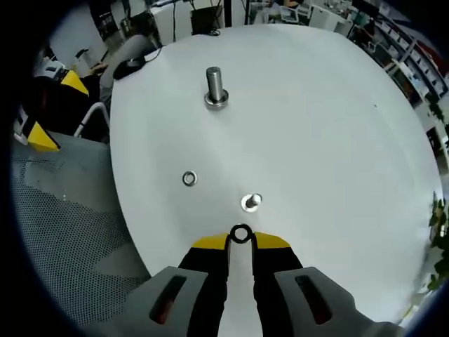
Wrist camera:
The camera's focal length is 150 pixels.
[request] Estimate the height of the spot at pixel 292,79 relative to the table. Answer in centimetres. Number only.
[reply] 0.0
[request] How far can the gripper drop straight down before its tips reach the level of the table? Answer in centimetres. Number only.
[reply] 3.9
